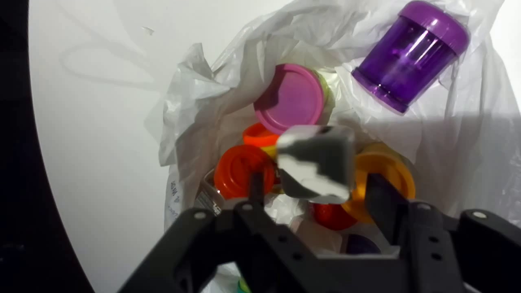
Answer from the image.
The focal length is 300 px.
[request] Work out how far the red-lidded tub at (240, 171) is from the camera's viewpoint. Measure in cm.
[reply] 21.0 centimeters
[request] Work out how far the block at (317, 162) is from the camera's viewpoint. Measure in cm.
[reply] 16.6 centimeters
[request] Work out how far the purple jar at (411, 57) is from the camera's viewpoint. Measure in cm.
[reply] 18.3 centimeters
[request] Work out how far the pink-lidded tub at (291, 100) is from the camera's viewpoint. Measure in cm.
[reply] 20.7 centimeters
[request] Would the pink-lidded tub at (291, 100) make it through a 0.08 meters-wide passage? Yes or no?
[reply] yes
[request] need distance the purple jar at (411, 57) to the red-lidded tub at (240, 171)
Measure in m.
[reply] 0.132 meters
